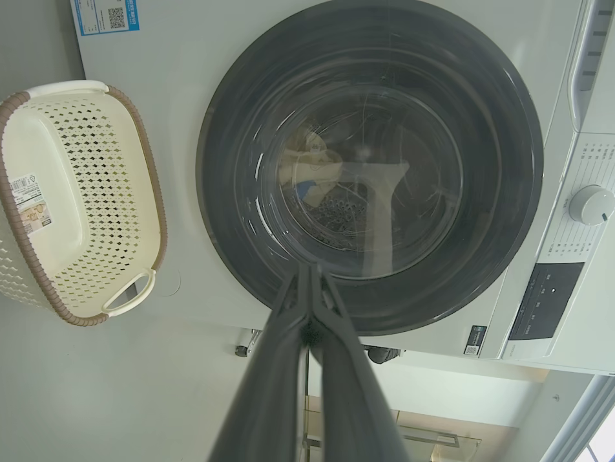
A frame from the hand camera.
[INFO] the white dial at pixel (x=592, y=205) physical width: 5.5 cm
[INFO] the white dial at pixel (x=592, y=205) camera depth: 40.3 cm
